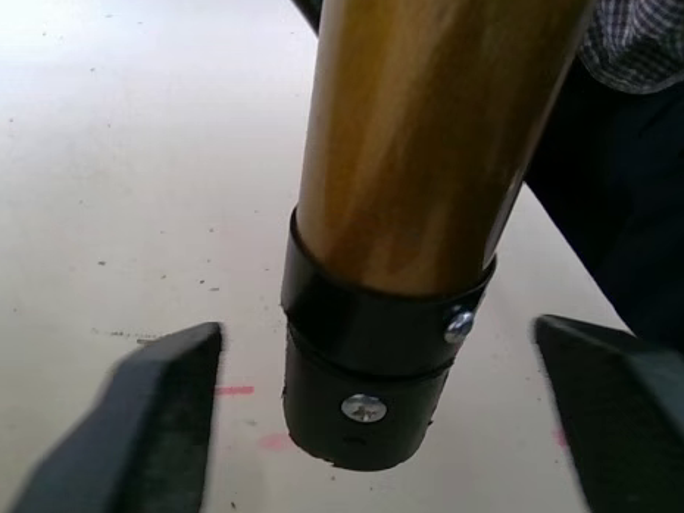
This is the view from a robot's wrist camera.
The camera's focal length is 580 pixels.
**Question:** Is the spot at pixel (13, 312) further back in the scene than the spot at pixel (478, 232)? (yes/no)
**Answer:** yes

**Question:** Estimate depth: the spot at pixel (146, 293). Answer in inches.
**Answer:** 6.9

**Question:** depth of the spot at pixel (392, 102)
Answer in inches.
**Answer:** 2.6

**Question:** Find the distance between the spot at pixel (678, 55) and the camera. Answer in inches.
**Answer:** 24.8

